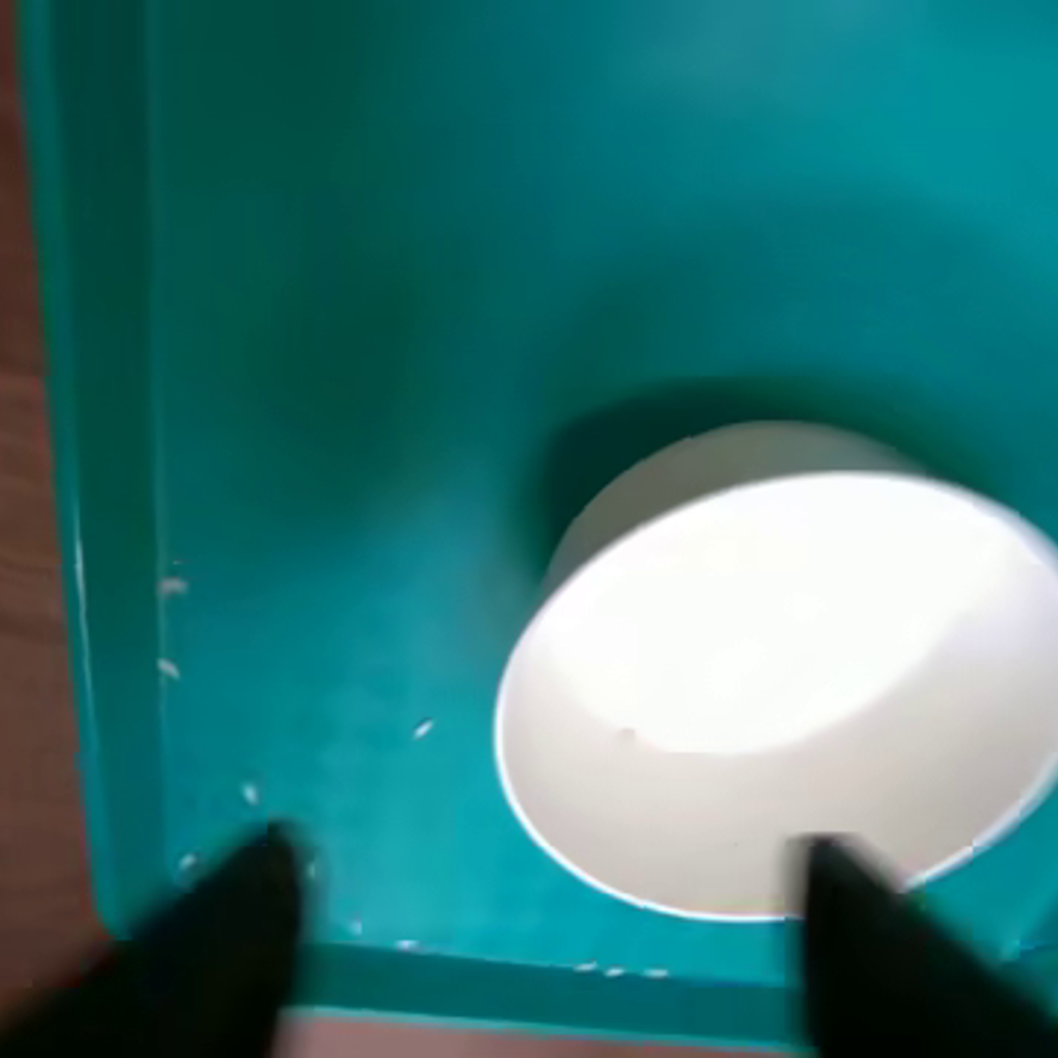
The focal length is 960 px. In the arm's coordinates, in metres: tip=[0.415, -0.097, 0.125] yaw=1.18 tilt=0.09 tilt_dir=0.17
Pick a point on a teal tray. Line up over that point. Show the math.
Teal tray: at (474, 239)
Going straight down, the gripper lands at: (521, 388)
Error right in the image ≈ -0.008 m
Error up in the image ≈ 0.031 m
Image right, in the arm's axes = (cos(yaw), sin(yaw)) = (cos(1.18), sin(1.18)) = (0.381, 0.925)
Image up, in the arm's axes = (-sin(yaw), cos(yaw)) = (-0.925, 0.381)
Move = error right × image right + error up × image up = -0.008 × (0.381, 0.925) + 0.031 × (-0.925, 0.381) = (-0.032, 0.004) m
Target = tip + move = (0.415, -0.097) + (-0.032, 0.004) = (0.383, -0.093) m
Distance to move = √((-0.032)² + 0.004²) = 0.032 m
Lined up before the move (within 0.02 m)? 0.032 ≥ 0.02, so no
